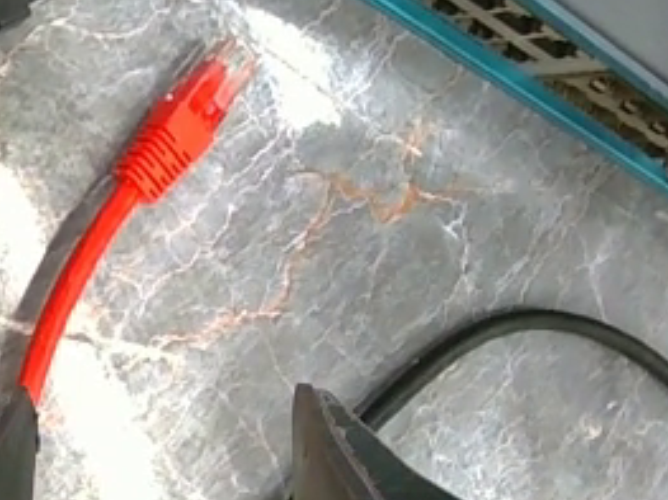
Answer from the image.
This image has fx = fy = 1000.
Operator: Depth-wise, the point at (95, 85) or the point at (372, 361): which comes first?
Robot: The point at (95, 85)
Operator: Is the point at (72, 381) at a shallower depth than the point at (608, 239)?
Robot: Yes
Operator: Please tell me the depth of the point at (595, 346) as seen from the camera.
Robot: 13.1 inches
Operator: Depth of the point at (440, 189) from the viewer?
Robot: 11.2 inches
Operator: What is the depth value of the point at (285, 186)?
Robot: 9.9 inches
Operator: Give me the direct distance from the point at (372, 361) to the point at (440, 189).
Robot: 2.0 inches
